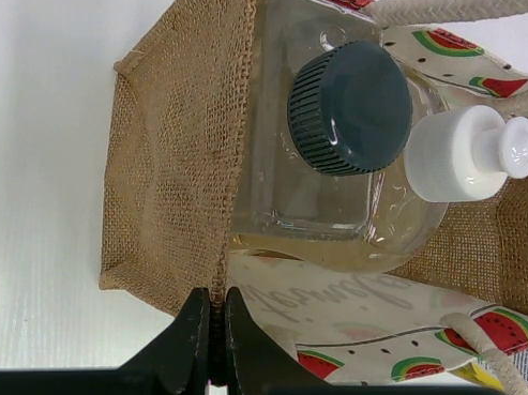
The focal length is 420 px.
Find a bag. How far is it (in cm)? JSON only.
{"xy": [176, 153], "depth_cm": 16.6}
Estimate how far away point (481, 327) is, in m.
0.21
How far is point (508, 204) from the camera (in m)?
0.22
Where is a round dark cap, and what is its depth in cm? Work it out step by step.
Pixel: (349, 109)
Edges: (334, 49), (364, 173)
Span in the image = sqrt((364 - 334)**2 + (173 - 49)**2) = 128 px
Physical span ~ 3.4 cm
Depth = focal length * physical span / span in the image = 420 * 3.4 / 128 = 11.2 cm
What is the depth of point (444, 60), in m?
0.17
